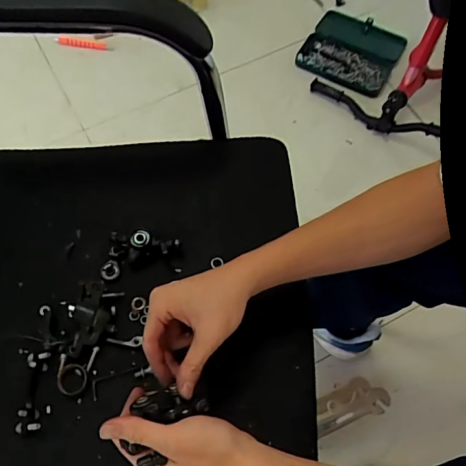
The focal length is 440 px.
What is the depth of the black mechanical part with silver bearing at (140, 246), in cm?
51.6
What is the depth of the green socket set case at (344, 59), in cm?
122.5
